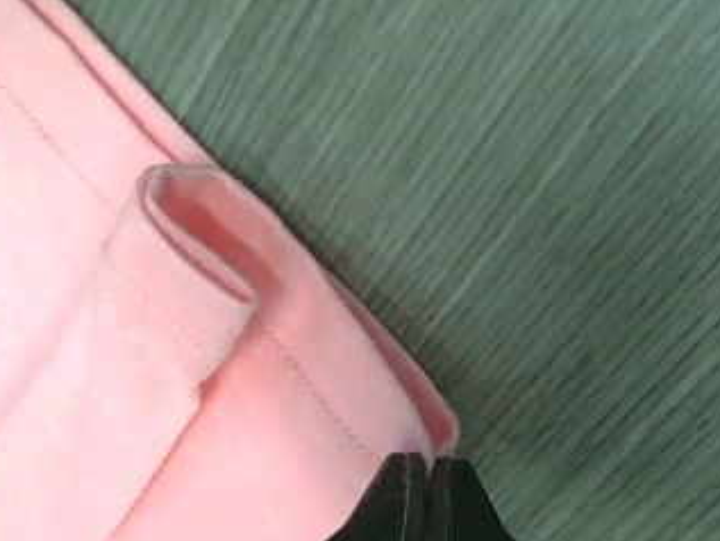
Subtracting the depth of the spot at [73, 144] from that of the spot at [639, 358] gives -0.048 m.
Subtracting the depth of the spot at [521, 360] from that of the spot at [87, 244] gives 0.039 m.
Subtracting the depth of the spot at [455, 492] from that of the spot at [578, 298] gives 0.026 m.
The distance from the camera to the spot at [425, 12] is 0.156 m.
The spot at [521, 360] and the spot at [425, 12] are 0.061 m apart.
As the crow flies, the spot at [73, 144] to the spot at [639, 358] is 0.121 m.
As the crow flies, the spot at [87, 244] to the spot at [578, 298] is 0.104 m.
